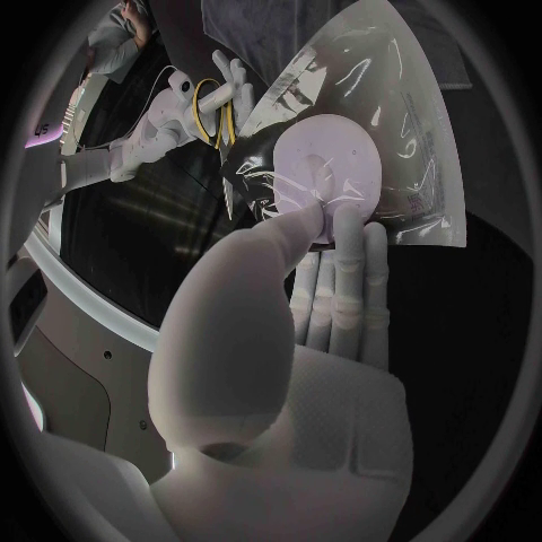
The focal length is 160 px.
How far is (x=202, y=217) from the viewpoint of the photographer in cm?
108.0

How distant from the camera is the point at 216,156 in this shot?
0.904m

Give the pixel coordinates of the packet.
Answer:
[373, 147]

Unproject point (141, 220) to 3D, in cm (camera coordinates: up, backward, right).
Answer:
(30.8, -86.7, -99.0)

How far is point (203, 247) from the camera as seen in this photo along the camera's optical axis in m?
1.204

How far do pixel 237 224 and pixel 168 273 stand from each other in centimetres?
70.6

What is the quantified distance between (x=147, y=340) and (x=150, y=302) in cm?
31.7

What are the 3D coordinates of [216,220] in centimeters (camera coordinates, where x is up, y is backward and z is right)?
(32.8, -114.5, -45.5)

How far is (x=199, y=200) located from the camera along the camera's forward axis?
1.004 m

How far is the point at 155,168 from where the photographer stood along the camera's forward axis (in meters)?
0.757

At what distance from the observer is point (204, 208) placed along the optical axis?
3.455 feet

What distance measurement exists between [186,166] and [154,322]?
1247mm

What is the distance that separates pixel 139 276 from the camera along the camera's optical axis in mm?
1006

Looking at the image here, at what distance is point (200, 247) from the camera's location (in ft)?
3.924

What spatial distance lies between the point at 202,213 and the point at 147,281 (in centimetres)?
70.8
